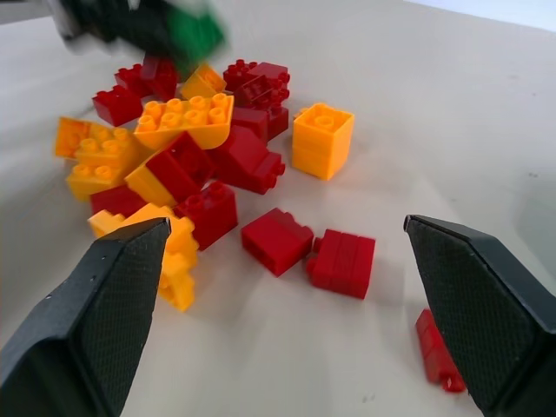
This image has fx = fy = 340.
true distance the surface at x=322, y=307 to the surface at x=489, y=247 (centimeters):
10.8
depth at the surface at x=402, y=296 (centimeters):
17.3
the surface at x=175, y=112 camera range (centimeters):
22.1
true distance the surface at x=95, y=375 to the surface at x=402, y=296 (centimeters):
15.0
the surface at x=194, y=334 camera distance (centimeters):
16.2
depth reading for the surface at x=111, y=129 (centimeters):
23.6
estimated depth of the surface at x=95, y=375 (centimeters):
6.0
